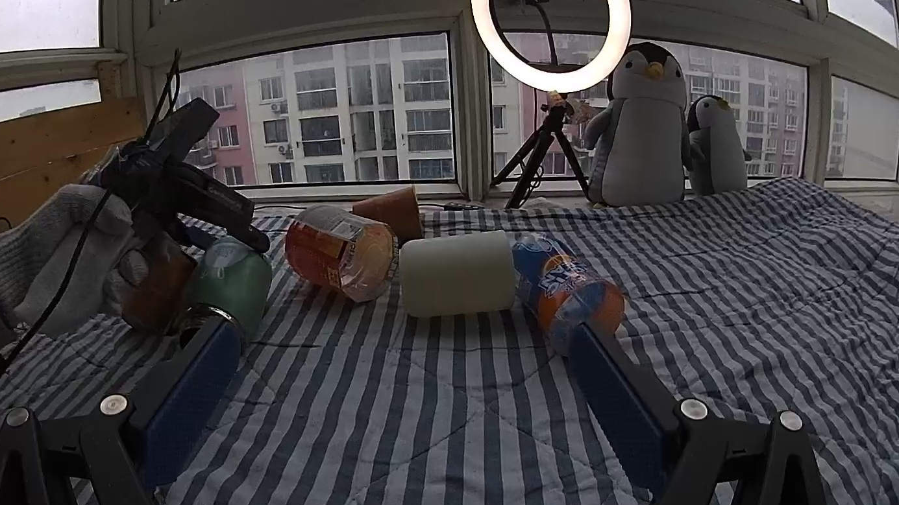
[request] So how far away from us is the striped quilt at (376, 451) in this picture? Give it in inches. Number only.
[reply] 8.3
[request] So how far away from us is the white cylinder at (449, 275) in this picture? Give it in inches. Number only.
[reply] 13.3
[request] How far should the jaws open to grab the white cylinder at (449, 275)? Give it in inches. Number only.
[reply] 2.7
